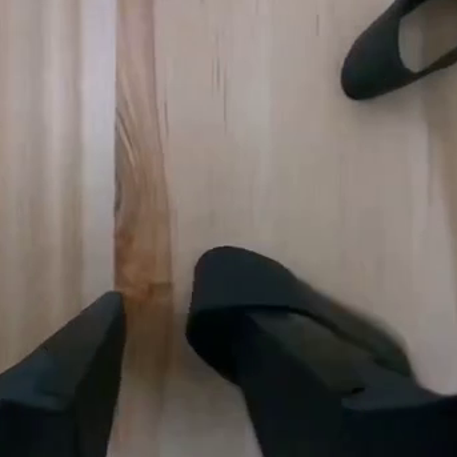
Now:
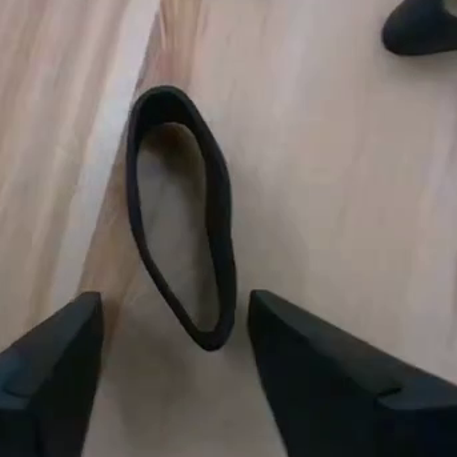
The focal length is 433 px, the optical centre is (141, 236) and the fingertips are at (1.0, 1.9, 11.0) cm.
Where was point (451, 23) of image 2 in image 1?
[406, 75]
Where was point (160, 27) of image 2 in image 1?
[123, 139]
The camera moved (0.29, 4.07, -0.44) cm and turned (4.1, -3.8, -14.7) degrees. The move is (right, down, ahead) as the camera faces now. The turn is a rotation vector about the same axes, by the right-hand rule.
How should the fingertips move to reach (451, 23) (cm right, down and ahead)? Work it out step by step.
Same point in image 1: (406, 75)
Lens distortion: small
Corrected for the turn = (406, 75) rotated by (-4.1, 3.8, 14.7) degrees = (471, 180)
Disparity in y = 180 - 23 = 157 px
Pixels from centre = 180 - 236 = -56 px
Depth = (focal length × move down - pixels from centre × move ahead) / disparity = (433 × 4.07 - (-56) × (-0.44)) / 157 = (1762.31 - 24.64) / 157 = 1737.67 / 157 = 11.1 cm
Right of the camera ≈ 8.1 cm
Down from the camera ≈ -5.6 cm
From the fingertips = (right, down, depth) - fingertips = (8.1, -5.6, 11.1) - (1.0, 1.9, 11.0) = (7.1, -7.5, 0.1) cm
Between the fingers? no
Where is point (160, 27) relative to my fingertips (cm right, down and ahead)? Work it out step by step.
Same point in image 1: (123, 139)
Lens distortion: small
Corrected for the turn = (123, 139) rotated by (-4.1, 3.8, 14.7) degrees = (172, 173)
Disparity in y = 173 - 27 = 146 px
Pixels from centre = 173 - 236 = -63 px
Depth = (focal length × move down - pixels from centre × move ahead) / disparity = (433 × 4.07 - (-63) × (-0.44)) / 146 = (1762.31 - 27.72) / 146 = 1734.59 / 146 = 11.9 cm
Right of the camera = (x - centre x) × depth / focal length = (160 - 141) × 11.9 / 433 = 0.5 cm
Down from the camera = (y - centre y) × depth / focal length = (27 - 236) × 11.9 / 433 = -5.7 cm
From the fingertips = (right, down, depth) - fingertips = (0.5, -5.7, 11.9) - (1.0, 1.9, 11.0) = (-0.5, -7.6, 0.9) cm
Between the fingers? no
